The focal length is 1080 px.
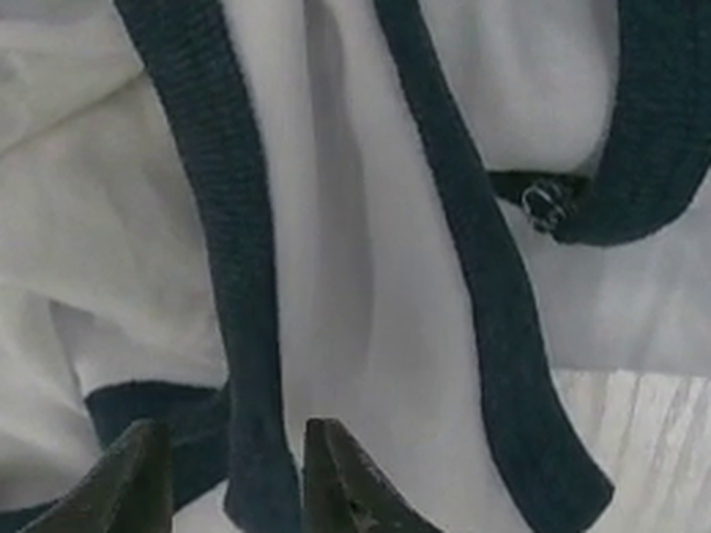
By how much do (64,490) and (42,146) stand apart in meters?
0.081

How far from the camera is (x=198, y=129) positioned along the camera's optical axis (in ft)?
0.476

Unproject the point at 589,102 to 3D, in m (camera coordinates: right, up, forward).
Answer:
(0.033, 0.023, 0.158)

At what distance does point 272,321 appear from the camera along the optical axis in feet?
0.506

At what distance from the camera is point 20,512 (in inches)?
8.21

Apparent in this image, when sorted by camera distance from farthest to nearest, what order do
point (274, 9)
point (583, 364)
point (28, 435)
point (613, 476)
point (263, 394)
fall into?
point (613, 476) > point (28, 435) > point (583, 364) > point (263, 394) > point (274, 9)

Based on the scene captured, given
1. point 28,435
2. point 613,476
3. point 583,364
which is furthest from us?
point 613,476

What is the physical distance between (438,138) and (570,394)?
107mm

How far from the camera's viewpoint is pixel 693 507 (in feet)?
0.786

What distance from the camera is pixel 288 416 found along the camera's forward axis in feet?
0.513

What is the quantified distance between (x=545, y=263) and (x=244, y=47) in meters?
0.063

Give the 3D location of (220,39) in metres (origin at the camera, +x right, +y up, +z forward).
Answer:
(-0.018, 0.029, 0.139)

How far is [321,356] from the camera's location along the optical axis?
6.04 inches

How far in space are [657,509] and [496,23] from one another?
0.132m

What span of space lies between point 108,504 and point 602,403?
0.153 m

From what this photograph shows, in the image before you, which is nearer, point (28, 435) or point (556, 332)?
point (556, 332)

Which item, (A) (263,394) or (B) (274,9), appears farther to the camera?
(A) (263,394)

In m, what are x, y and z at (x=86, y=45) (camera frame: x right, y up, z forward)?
(-0.038, 0.031, 0.148)

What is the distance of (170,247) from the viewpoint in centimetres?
18.2

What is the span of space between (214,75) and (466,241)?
0.042 m

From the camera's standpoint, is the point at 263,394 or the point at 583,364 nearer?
the point at 263,394

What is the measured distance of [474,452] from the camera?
168 millimetres

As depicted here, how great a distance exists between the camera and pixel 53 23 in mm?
146
